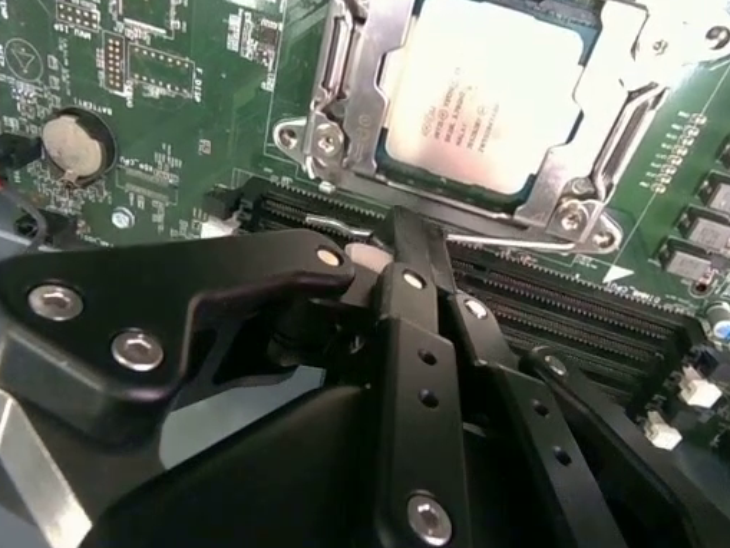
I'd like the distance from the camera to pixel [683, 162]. Roughly 0.146 m.
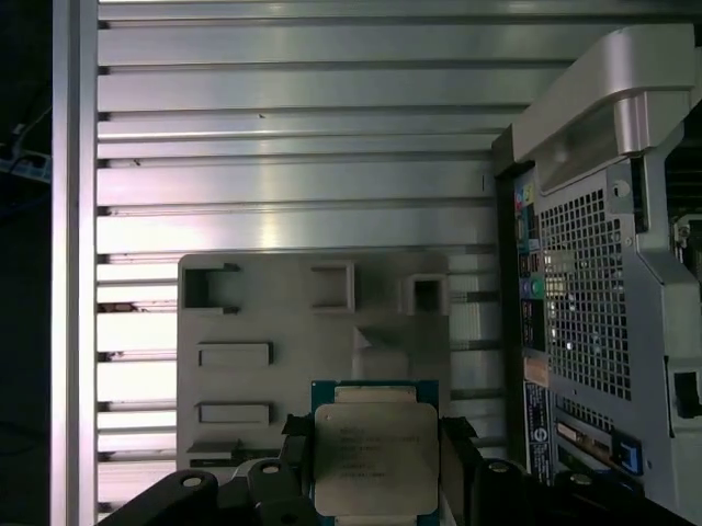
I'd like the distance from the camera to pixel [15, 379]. Roughly 1.138 m.
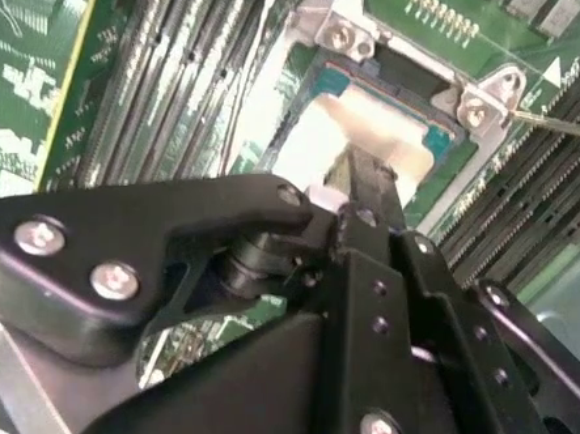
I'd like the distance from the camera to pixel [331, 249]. Roughly 0.107 m.
